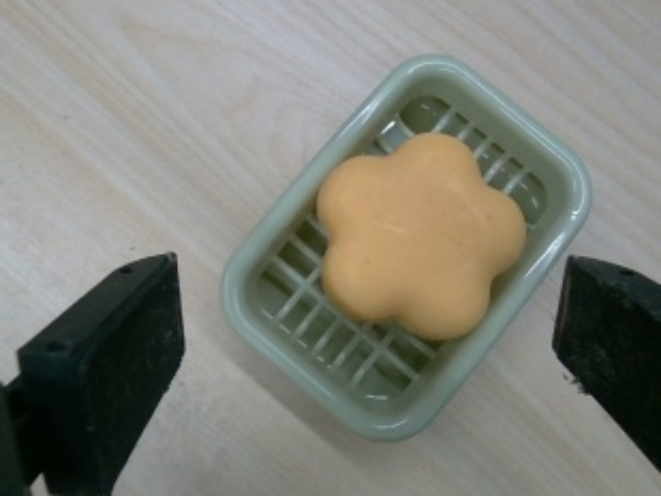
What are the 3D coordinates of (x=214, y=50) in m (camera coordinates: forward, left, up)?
(0.192, 0.048, 0.082)

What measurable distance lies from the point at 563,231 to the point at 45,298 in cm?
19.3

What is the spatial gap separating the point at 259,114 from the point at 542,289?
0.135 m

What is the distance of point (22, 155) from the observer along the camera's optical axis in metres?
0.185

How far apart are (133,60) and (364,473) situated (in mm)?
189

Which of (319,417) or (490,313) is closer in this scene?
(490,313)

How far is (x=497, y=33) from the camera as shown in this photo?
0.197m

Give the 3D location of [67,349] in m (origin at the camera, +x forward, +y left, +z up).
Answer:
(0.063, 0.036, -0.014)

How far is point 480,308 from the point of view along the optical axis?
13.8 cm

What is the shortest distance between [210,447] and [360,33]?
17.8 centimetres

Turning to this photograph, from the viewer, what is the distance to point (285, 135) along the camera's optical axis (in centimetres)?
19.0

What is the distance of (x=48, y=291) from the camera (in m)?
0.180

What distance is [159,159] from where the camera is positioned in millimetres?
187

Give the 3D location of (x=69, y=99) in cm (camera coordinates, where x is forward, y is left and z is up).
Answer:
(18.8, 10.6, 6.1)

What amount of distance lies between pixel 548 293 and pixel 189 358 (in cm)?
14.5

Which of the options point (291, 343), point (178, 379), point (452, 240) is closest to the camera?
point (452, 240)

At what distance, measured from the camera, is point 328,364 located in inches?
6.39

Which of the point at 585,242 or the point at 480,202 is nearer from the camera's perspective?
the point at 480,202

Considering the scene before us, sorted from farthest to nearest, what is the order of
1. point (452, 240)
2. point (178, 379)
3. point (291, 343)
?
point (178, 379) → point (291, 343) → point (452, 240)

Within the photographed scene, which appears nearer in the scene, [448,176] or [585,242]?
[448,176]

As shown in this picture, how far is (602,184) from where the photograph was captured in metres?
0.193

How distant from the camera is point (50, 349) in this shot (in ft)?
0.206

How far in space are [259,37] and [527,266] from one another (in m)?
0.139
